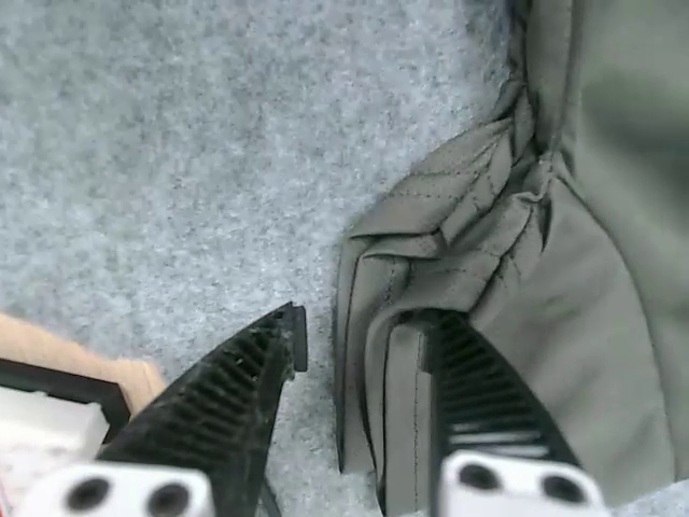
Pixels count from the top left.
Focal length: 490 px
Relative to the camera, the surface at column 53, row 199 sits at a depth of 12.4cm.
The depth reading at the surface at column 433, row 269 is 13.1cm.
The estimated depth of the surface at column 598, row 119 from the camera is 12.9cm.
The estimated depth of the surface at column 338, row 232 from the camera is 13.7cm.
